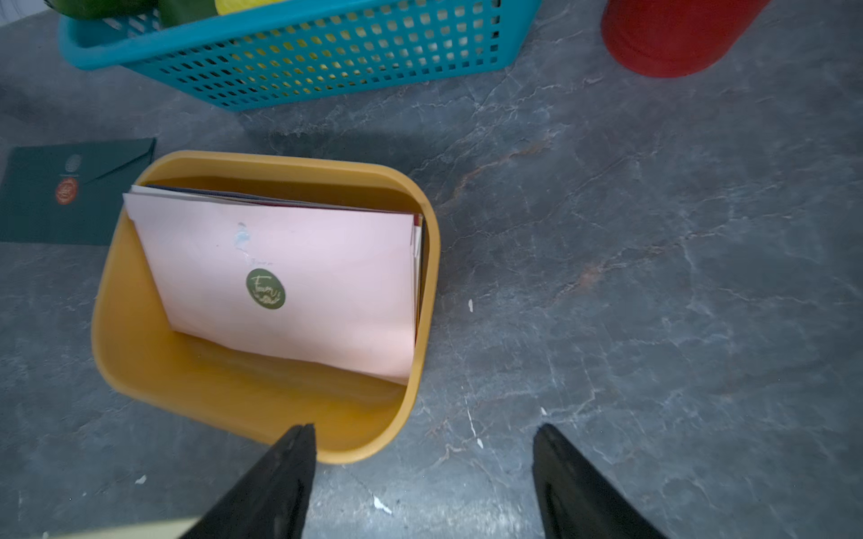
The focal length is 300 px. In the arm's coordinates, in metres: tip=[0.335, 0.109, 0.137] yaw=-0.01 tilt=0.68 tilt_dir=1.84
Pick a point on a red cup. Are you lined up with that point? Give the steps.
Red cup: at (666, 38)
Where the gripper would land if it went straight down: (465, 377)
Offset right in the image: about 0.139 m
Offset up in the image: about 0.207 m
Image right, in the arm's axes = (cos(yaw), sin(yaw)) = (cos(-0.01), sin(-0.01)) = (1.000, -0.010)
Image up, in the arm's axes = (-sin(yaw), cos(yaw)) = (0.010, 1.000)
Move = offset right * image right + offset up * image up = 0.139 * (1.000, -0.010) + 0.207 * (0.010, 1.000) = (0.141, 0.206) m
Goal = tip + move = (0.335, 0.109) + (0.141, 0.206) = (0.476, 0.315) m
Distance to move = sqrt(0.141^2 + 0.206^2) = 0.250 m
Lined up (within 0.02 m)? 0.250 >= 0.02, so no
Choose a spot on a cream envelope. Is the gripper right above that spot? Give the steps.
Cream envelope: at (277, 281)
Where the gripper would land if it went straight down: (465, 377)
Offset right in the image: about -0.122 m
Offset up in the image: about 0.062 m
Image right, in the arm's axes = (cos(yaw), sin(yaw)) = (cos(-0.01), sin(-0.01)) = (1.000, -0.010)
Image up, in the arm's axes = (-sin(yaw), cos(yaw)) = (0.010, 1.000)
Move = offset right * image right + offset up * image up = -0.122 * (1.000, -0.010) + 0.062 * (0.010, 1.000) = (-0.121, 0.063) m
Goal = tip + move = (0.335, 0.109) + (-0.121, 0.063) = (0.214, 0.172) m
Distance to move = sqrt((-0.121)^2 + 0.063^2) = 0.136 m
Lined up (within 0.02 m)? 0.136 >= 0.02, so no
